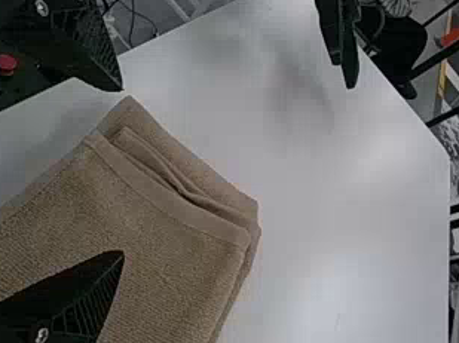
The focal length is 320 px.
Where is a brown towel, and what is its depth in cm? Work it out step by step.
Location: (132, 196)
Edges: (38, 180), (217, 330)
Size in pixels = √((217 - 38)² + (330 - 180)²) = 234 px
Physical size ≈ 19.2 cm
Depth = focal length · physical size / size in pixels = 320 · 19.2 / 234 = 26.3 cm
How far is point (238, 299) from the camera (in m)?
0.31
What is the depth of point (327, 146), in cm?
50.9
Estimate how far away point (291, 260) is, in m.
0.37
